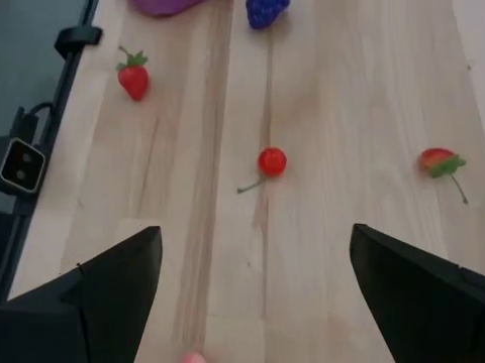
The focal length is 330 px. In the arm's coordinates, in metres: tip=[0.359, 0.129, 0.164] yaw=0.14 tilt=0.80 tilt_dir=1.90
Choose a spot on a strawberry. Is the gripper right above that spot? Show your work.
Strawberry: at (133, 74)
Where the gripper would land: (276, 292)
Gap right in the picture ≈ -0.132 m
Gap up in the picture ≈ 0.217 m
Picture right, in the arm's axes = (cos(yaw), sin(yaw)) = (cos(0.14), sin(0.14)) = (0.990, 0.140)
Picture up, in the arm's axes = (-sin(yaw), cos(yaw)) = (-0.140, 0.990)
Move = gap right × picture right + gap up × picture up = -0.132 × (0.990, 0.140) + 0.217 × (-0.140, 0.990) = (-0.161, 0.196) m
New position = tip + move = (0.359, 0.129) + (-0.161, 0.196) = (0.198, 0.325) m
Length of the move = √((-0.161)² + 0.196²) = 0.254 m
Lined up (within 0.02 m)? 0.254 ≥ 0.02, so no
